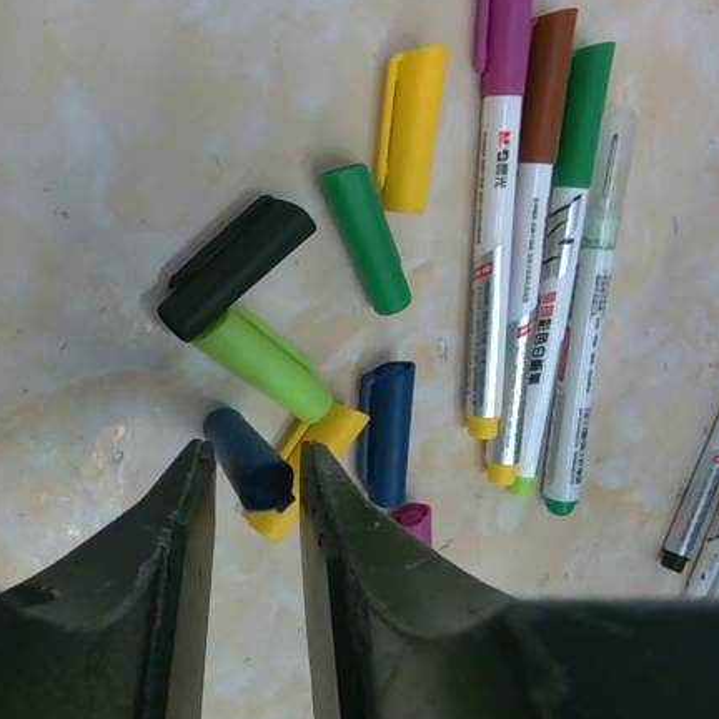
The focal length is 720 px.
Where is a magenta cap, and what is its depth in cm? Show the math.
Location: (500, 45)
Edge pixels: (475, 27), (531, 30)
Span in the image = √((531 − 475)² + (30 − 27)²) = 56 px
True span ≈ 1.5 cm
Distance from the camera = focal length × true span / span in the image = 720 × 1.5 / 56 = 19.3 cm
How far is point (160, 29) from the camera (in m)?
0.152
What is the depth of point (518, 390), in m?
0.223
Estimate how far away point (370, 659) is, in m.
0.065
